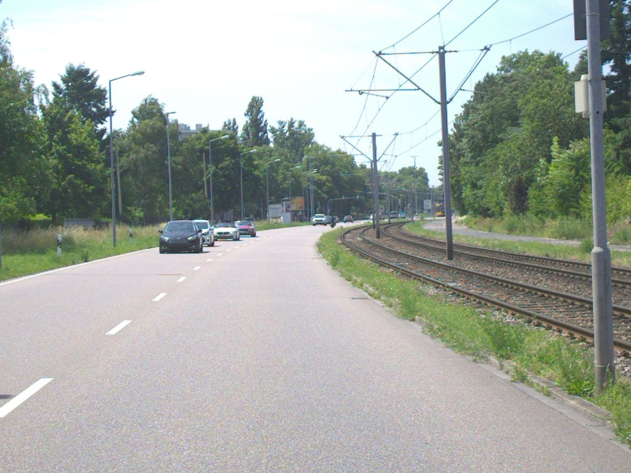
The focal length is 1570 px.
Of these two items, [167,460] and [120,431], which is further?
[120,431]

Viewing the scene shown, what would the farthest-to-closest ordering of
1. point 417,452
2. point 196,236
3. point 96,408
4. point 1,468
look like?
point 196,236 > point 96,408 > point 417,452 > point 1,468

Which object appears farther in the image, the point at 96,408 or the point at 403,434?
the point at 96,408

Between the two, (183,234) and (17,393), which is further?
(183,234)

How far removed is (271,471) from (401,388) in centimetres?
479

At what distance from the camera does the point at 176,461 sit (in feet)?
32.2

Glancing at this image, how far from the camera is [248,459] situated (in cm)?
993

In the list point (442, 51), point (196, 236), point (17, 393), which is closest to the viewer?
point (17, 393)

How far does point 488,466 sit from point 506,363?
22.5ft

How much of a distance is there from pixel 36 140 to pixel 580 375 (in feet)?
180

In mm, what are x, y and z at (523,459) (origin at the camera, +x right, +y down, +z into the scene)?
(1313, 1400, 9931)

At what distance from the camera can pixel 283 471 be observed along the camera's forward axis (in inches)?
373

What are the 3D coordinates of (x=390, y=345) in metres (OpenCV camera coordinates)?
(0.91, 1.32, 19.16)

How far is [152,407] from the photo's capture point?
12.6 meters

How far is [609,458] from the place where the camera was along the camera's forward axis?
398 inches

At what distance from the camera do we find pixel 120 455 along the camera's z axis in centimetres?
1000

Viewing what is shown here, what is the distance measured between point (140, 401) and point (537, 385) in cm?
373

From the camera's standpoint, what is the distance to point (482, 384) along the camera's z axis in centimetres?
1459

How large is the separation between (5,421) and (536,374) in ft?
17.6

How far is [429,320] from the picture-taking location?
23.6m

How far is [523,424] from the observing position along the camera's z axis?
1171 cm

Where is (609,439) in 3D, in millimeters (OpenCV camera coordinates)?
(2049, 1406, 11010)

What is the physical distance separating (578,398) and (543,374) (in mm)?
1763
